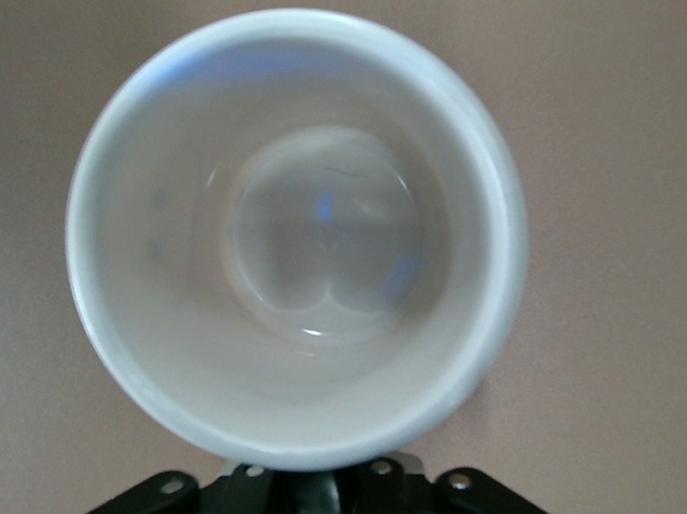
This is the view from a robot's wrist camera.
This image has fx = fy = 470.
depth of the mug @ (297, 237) 7.0 inches.
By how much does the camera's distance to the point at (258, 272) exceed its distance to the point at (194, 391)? 2.7 inches.
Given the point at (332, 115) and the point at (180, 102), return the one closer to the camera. The point at (180, 102).
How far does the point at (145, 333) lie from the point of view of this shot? 4.3 inches.
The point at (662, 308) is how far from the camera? 6.7 inches.
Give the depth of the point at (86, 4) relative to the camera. 7.3 inches.
